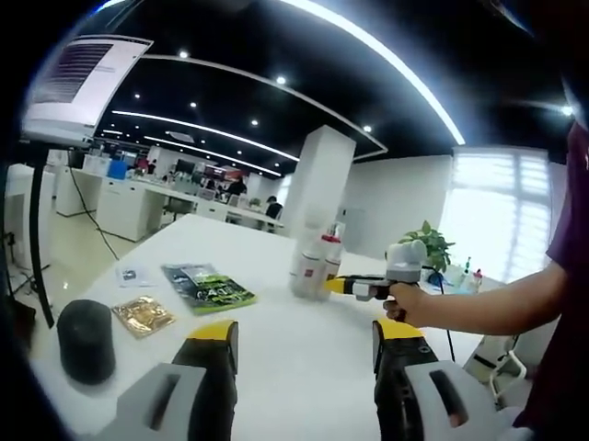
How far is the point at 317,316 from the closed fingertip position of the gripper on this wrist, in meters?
0.19

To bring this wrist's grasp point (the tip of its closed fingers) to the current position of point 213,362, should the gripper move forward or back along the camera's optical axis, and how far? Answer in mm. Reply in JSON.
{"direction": "back", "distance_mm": 60}

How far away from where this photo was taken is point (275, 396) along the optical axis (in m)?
0.12

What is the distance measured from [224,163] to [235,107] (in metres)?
2.36

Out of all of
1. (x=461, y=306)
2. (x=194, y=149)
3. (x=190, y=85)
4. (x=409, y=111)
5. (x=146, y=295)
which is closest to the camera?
(x=146, y=295)

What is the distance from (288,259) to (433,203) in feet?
8.45

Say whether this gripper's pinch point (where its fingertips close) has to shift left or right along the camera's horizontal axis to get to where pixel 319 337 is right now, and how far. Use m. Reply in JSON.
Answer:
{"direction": "right", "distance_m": 0.025}

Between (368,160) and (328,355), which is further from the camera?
(368,160)

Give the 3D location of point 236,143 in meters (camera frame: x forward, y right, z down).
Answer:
(4.709, -1.831, -2.435)

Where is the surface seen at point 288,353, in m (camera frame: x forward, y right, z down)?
(0.185, -0.016, 0.133)

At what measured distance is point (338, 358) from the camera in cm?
19.3

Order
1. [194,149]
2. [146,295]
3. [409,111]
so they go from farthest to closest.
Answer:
[194,149] > [409,111] > [146,295]

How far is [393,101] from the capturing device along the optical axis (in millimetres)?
1890

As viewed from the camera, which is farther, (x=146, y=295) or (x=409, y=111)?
(x=409, y=111)

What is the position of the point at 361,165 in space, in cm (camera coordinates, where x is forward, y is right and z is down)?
(381.4, 122.7, -141.3)

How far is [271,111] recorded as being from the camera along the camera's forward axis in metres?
3.01

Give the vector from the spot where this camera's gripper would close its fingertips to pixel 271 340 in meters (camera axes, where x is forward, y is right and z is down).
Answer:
(0.075, -0.035, 0.075)

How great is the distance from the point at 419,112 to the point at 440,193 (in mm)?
1168

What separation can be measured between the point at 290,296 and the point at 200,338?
27.9cm

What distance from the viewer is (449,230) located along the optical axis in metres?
2.03

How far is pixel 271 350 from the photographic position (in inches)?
7.12

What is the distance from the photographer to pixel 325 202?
3014mm

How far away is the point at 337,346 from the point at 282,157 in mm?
5161

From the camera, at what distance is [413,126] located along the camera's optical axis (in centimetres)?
217.0

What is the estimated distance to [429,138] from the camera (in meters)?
2.23

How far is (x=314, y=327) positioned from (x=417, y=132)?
308.4cm

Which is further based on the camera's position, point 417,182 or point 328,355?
point 417,182
